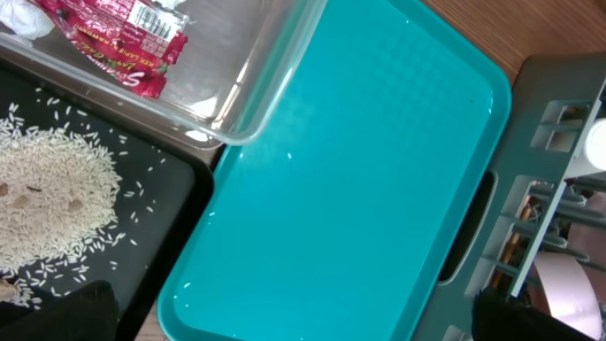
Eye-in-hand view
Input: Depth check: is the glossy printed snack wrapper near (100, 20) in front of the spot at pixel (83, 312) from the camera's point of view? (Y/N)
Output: N
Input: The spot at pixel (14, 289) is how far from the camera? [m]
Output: Around 0.297 meters.
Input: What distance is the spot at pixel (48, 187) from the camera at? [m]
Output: 0.295 meters or so.
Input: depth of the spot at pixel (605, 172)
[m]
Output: Estimated at 0.519 meters.
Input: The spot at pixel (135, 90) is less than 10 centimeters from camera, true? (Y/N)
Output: N
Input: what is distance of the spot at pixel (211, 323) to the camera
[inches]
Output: It's about 14.5 inches away.
